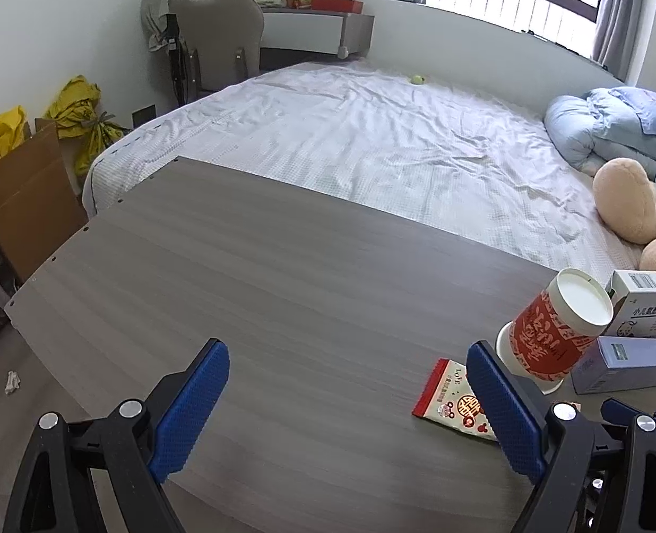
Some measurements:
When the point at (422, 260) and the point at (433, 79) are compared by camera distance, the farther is the point at (433, 79).
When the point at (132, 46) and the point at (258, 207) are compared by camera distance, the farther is the point at (132, 46).
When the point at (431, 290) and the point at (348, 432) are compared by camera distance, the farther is the point at (431, 290).
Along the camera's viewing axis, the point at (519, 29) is 115 centimeters out.
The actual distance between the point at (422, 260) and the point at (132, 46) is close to 173 centimeters.
